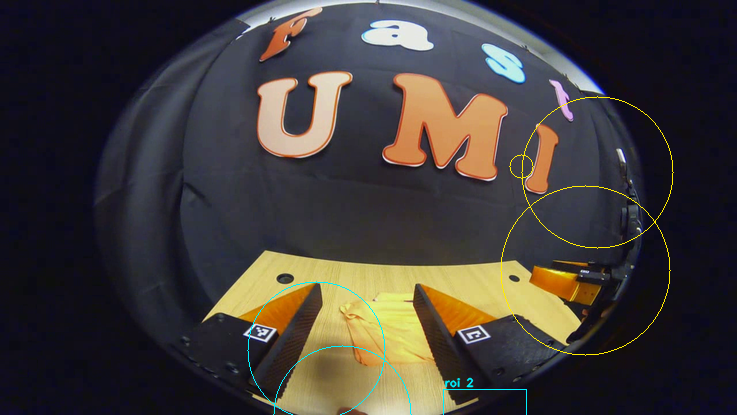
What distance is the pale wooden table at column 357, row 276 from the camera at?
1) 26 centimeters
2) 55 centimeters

2

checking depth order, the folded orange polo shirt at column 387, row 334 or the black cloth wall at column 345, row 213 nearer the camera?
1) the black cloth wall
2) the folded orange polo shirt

2

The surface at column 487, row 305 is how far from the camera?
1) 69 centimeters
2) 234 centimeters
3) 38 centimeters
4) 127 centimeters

3

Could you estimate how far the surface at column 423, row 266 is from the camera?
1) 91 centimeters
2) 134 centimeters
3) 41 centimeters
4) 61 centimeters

4

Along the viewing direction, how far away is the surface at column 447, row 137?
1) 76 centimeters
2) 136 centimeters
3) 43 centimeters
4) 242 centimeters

3

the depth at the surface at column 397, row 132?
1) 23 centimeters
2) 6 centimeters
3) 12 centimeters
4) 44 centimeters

4

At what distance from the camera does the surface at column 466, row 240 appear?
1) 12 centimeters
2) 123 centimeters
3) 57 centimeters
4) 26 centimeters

3

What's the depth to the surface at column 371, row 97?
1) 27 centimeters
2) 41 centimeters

2

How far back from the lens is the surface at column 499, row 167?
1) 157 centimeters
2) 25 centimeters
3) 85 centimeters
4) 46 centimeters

4

